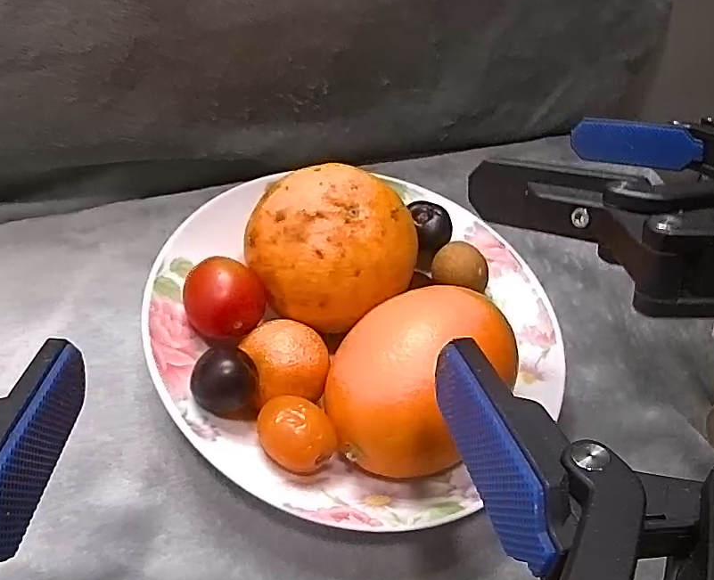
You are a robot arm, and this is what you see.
I want to know how far the spot at (471, 385) is from the camera. Answer: approx. 108 mm
Which is nearest the camera out of the spot at (175, 564) and the spot at (163, 317)? Answer: the spot at (175, 564)
Determine the distance from the spot at (423, 19) to the spot at (163, 317). Answer: approx. 214 mm
Depth estimate for the spot at (497, 421), please. Answer: approx. 95 mm
how far away is the spot at (175, 564) from the spot at (471, 385) Answer: approx. 130 mm
Where along the depth axis is the spot at (147, 340), counting from the camera? Answer: approx. 190 mm
Guess how far the spot at (423, 19) is from the lens. Answer: approx. 282 mm
Could you estimate how far the spot at (348, 149) is from the camera? Answer: approx. 332 mm
